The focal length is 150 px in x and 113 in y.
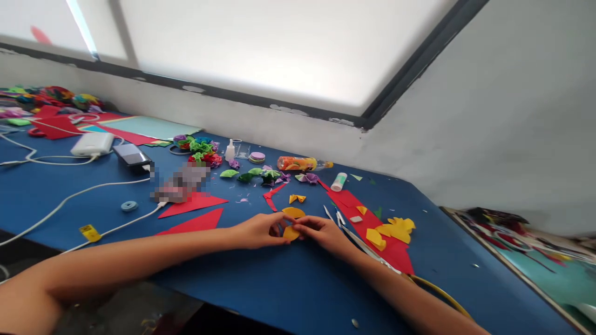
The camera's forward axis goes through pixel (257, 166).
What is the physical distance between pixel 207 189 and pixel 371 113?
0.63 meters

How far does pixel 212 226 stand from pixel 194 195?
113 mm

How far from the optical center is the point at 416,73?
1.357ft

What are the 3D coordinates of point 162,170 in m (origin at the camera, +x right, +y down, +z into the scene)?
(-0.276, 0.015, 0.428)

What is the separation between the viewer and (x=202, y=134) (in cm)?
66.5

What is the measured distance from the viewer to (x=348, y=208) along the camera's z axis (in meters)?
0.41

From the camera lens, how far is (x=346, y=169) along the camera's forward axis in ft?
2.04

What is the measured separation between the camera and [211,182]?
0.41 m

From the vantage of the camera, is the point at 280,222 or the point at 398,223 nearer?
the point at 280,222

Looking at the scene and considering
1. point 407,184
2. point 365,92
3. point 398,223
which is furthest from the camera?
point 407,184

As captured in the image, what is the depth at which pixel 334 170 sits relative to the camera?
594 mm

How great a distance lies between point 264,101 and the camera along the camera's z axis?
0.56m

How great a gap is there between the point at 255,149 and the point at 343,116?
363 mm

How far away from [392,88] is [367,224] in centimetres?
53.0

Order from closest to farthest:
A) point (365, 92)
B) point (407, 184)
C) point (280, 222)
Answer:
1. point (280, 222)
2. point (365, 92)
3. point (407, 184)

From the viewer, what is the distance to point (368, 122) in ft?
1.74

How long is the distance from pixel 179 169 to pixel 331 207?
0.46 meters

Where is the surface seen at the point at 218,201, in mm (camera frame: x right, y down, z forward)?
(-95, 111, 355)

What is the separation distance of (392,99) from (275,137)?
40.7cm

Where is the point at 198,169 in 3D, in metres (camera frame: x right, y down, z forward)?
(-0.179, 0.010, 0.446)

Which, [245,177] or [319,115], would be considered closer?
[245,177]

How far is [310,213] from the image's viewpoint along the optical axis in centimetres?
37.0

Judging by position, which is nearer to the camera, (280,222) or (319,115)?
(280,222)
